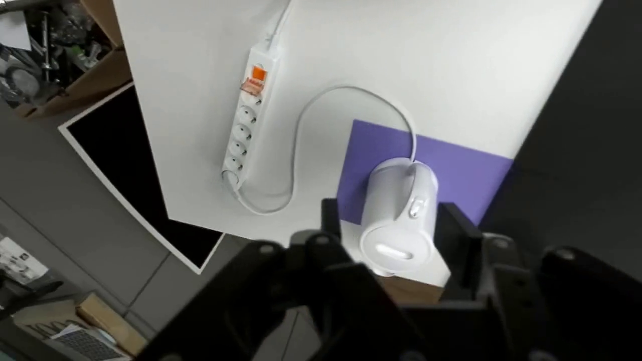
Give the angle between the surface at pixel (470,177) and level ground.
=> 0 deg
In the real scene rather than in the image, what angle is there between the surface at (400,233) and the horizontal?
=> 3 deg
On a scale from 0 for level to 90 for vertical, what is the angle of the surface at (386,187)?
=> 90 deg
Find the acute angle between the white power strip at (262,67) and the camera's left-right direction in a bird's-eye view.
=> 69 deg
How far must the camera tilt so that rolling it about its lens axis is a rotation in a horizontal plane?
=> 40 deg
